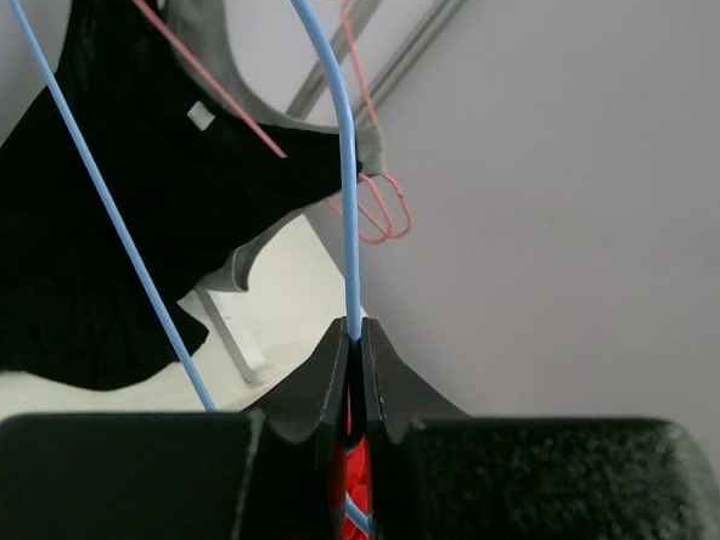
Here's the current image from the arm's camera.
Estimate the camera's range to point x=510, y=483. Approx. 0.031 m.
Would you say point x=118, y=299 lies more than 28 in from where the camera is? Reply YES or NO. NO.
